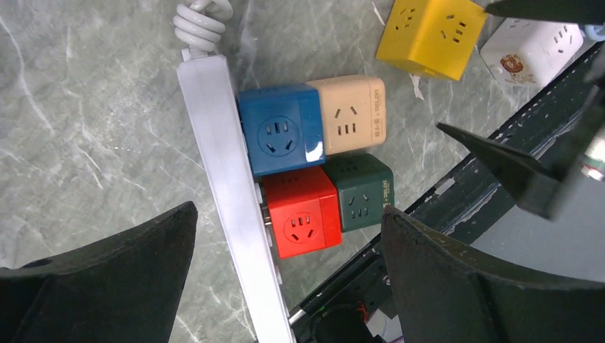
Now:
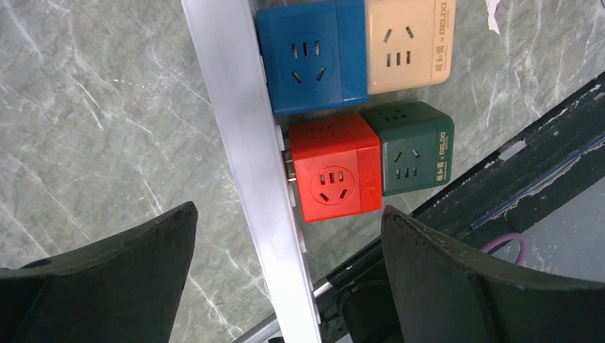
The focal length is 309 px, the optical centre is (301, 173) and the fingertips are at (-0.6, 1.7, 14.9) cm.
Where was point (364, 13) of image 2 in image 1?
[319, 100]
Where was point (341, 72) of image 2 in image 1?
[304, 142]
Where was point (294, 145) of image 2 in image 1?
[269, 197]
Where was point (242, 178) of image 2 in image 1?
[227, 218]
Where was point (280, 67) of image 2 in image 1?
[257, 139]
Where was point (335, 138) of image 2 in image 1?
[302, 189]
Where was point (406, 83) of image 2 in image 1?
[354, 146]
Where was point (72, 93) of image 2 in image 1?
[77, 160]
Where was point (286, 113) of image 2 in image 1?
[262, 173]
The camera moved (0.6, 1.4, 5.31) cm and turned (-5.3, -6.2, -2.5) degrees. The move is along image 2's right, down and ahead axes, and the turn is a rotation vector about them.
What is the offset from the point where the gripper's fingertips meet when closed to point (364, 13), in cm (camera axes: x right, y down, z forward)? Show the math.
Same point in image 1: (319, 100)
Lens distortion: small
With the camera's turn undone = (319, 100) rotated by (5.3, 6.2, 2.5) degrees = (358, 70)
Disparity in y = 70 − 13 = 57 px
Pixels from centre = 70 − 173 = -103 px
Depth = (focal length × move down − pixels from centre × move ahead) ÷ disparity = (309 × 1.4 − (-103) × 5.31) ÷ 57 = (432.6 − (-546.93)) ÷ 57 = 979.53 ÷ 57 = 17.2 cm
Right of the camera = (x − centre x) × depth ÷ focal length = (364 − 301) × 17.2 ÷ 309 = 3.5 cm
Down from the camera = (y − centre y) × depth ÷ focal length = (13 − 173) × 17.2 ÷ 309 = -8.9 cm
From the fingertips = (right, down, depth) − fingertips = (3.5, -8.9, 17.2) − (-0.6, 1.7, 14.9) = (4.1, -10.6, 2.3) cm
Would closing now pinch that exact spot? no
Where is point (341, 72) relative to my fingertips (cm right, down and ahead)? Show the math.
Same point in image 1: (304, 142)
Lens distortion: small
With the camera's turn undone = (304, 142) rotated by (5.3, 6.2, 2.5) degrees = (340, 113)
Disparity in y = 113 − 72 = 41 px
Pixels from centre = 113 − 173 = -60 px
Depth = (focal length × move down − pixels from centre × move ahead) ÷ disparity = (309 × 1.4 − (-60) × 5.31) ÷ 41 = (432.6 − (-318.6)) ÷ 41 = 751.2 ÷ 41 = 18.3 cm
Right of the camera = (x − centre x) × depth ÷ focal length = (341 − 301) × 18.3 ÷ 309 = 2.4 cm
Down from the camera = (y − centre y) × depth ÷ focal length = (72 − 173) × 18.3 ÷ 309 = -6.0 cm
From the fingertips = (right, down, depth) − fingertips = (2.4, -6.0, 18.3) − (-0.6, 1.7, 14.9) = (3.0, -7.7, 3.4) cm
Would closing now pinch that exact spot? no
